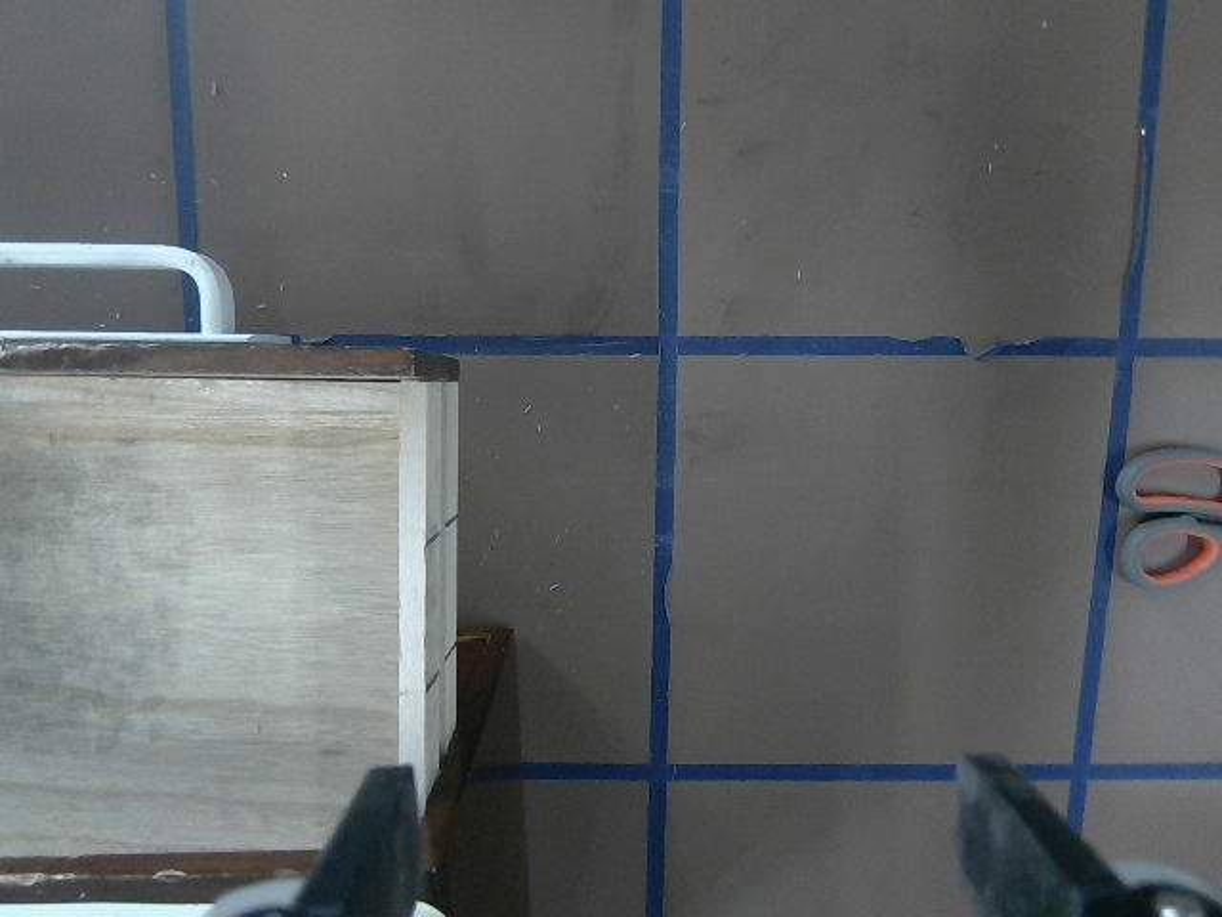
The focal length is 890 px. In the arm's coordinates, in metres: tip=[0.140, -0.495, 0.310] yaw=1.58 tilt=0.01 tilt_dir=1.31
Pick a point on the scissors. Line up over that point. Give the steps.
Scissors: pixel (1190, 516)
Spot straight below the gripper: (639, 507)
Gap right in the picture ≈ 0.292 m
Gap up in the picture ≈ -0.010 m
Picture right, in the arm's axes = (cos(yaw), sin(yaw)) = (cos(1.58), sin(1.58)) = (-0.009, 1.000)
Picture up, in the arm's axes = (-sin(yaw), cos(yaw)) = (-1.000, -0.009)
Move = gap right × picture right + gap up × picture up = 0.292 × (-0.009, 1.000) + (-0.010) × (-1.000, -0.009) = (0.007, 0.292) m
New position = tip + move = (0.140, -0.495) + (0.007, 0.292) = (0.147, -0.203) m
Distance to move = √(0.007² + 0.292²) = 0.292 m
Already lined up (within 0.02 m)? 0.292 ≥ 0.02, so no
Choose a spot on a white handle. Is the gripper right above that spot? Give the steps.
White handle: pixel (210, 277)
Spot straight below the gripper: (639, 507)
Gap right in the picture ≈ -0.150 m
Gap up in the picture ≈ 0.108 m
Picture right, in the arm's axes = (cos(yaw), sin(yaw)) = (cos(1.58), sin(1.58)) = (-0.009, 1.000)
Picture up, in the arm's axes = (-sin(yaw), cos(yaw)) = (-1.000, -0.009)
Move = gap right × picture right + gap up × picture up = -0.150 × (-0.009, 1.000) + 0.108 × (-1.000, -0.009) = (-0.107, -0.151) m
New position = tip + move = (0.140, -0.495) + (-0.107, -0.151) = (0.033, -0.646) m
Distance to move = √((-0.107)² + (-0.151)²) = 0.185 m
Lined up (within 0.02 m)? 0.185 ≥ 0.02, so no
